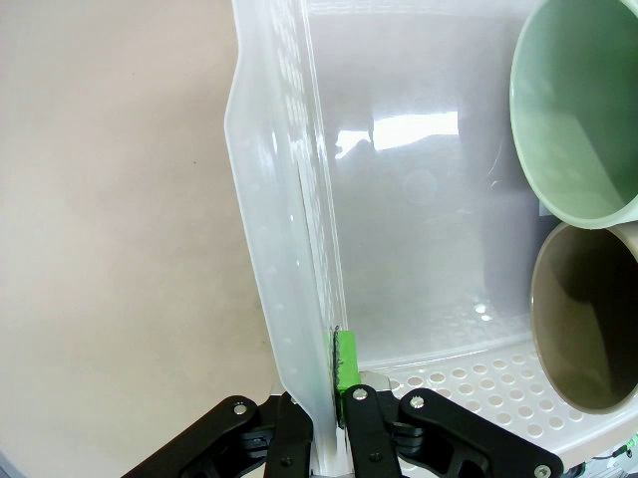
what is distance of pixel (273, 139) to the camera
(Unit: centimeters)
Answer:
7.5
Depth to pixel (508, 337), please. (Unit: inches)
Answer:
7.9
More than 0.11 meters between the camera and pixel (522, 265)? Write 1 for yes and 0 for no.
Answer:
1
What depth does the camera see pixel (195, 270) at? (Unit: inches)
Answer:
6.7
